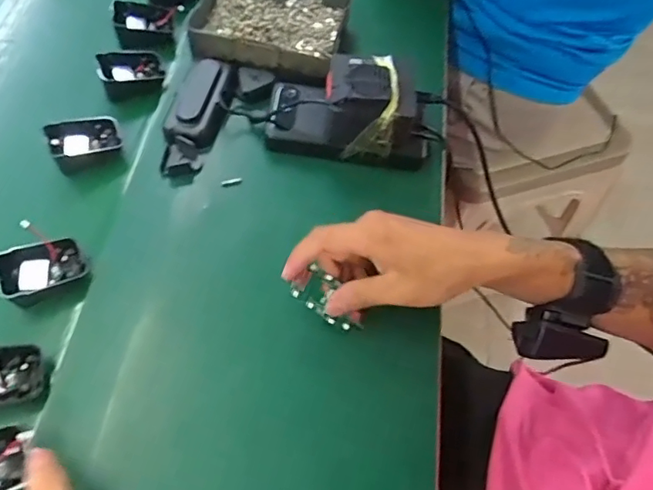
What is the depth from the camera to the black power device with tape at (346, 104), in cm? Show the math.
Edges: (267, 113), (420, 113)
Actual size parallel to the image plane ~ 14.4 cm
Apparent size = 420 - 267 = 153 px
Focal length ~ 520 px
Depth = focal length * actual size / apparent size = 520 * 14.4 / 153 = 48.9 cm
